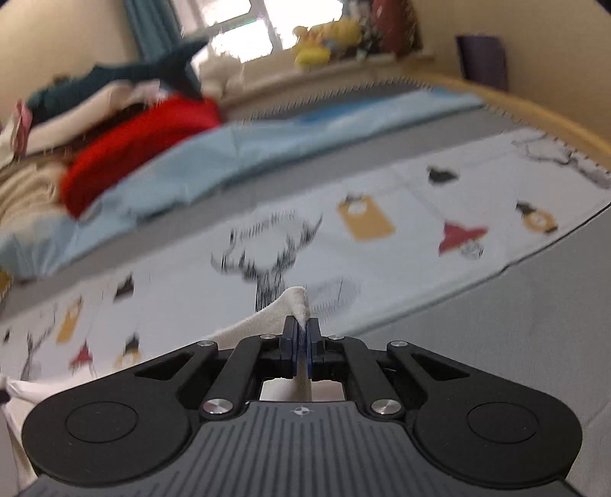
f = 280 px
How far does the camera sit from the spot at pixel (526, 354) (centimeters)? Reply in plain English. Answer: The image puts the spot at pixel (526, 354) at a depth of 18.8 cm.
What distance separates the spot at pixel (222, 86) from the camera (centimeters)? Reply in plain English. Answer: The depth of the spot at pixel (222, 86) is 108.5 cm.
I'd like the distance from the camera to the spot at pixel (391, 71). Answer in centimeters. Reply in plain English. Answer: In this image, the depth of the spot at pixel (391, 71) is roughly 105.6 cm.
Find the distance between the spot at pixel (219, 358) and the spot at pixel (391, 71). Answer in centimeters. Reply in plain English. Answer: The direct distance between the spot at pixel (219, 358) and the spot at pixel (391, 71) works out to 137.5 cm.
